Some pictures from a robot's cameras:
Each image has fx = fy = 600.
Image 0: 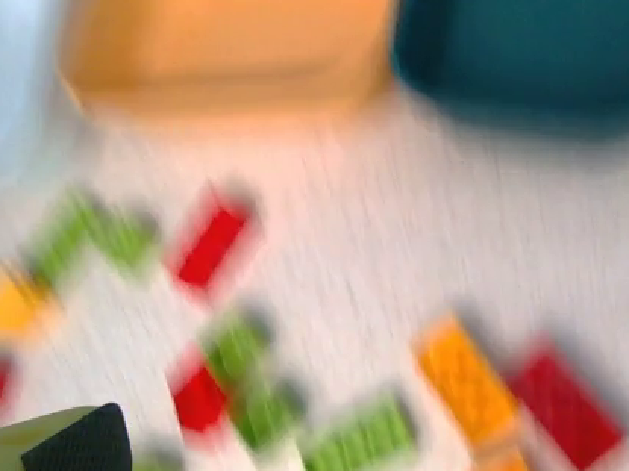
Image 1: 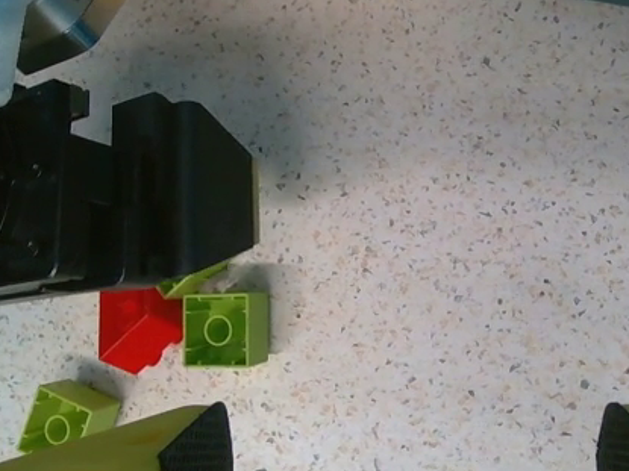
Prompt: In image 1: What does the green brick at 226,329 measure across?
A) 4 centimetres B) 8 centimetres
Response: A

